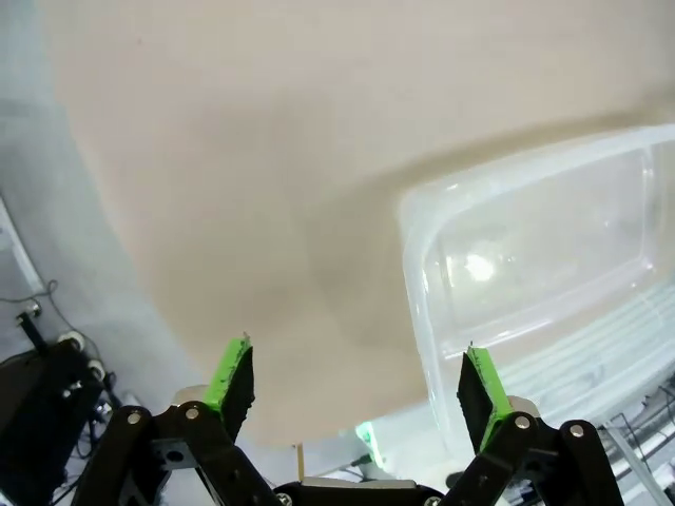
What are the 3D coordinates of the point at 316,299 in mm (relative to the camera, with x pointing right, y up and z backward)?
(-16, -32, -296)

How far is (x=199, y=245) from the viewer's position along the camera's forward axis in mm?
270

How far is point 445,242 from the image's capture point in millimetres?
289

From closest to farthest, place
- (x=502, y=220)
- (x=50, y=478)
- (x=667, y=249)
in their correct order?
(x=502, y=220), (x=667, y=249), (x=50, y=478)

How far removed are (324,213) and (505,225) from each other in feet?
0.48

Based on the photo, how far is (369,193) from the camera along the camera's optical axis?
0.881 feet

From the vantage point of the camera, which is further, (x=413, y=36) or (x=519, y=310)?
(x=519, y=310)

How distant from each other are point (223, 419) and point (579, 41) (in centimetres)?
35.1

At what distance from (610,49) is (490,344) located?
29.7cm

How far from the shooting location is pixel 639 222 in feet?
0.99

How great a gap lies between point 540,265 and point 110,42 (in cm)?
38.9

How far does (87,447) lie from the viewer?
1230 mm

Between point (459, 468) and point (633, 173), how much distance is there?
356 millimetres

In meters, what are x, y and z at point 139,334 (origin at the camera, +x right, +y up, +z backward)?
(-0.740, -0.286, -1.283)

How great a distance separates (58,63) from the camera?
20.5cm

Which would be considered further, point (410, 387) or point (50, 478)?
point (50, 478)

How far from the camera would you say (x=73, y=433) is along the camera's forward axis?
101.3 centimetres

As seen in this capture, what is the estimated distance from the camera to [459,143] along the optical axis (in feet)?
0.85

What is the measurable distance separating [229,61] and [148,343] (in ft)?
4.36

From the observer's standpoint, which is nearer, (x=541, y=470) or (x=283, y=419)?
(x=541, y=470)

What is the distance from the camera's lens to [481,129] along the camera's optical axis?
0.846ft

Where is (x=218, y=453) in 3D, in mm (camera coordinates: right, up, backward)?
(-29, -47, -82)

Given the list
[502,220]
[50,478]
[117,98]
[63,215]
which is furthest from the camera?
[63,215]
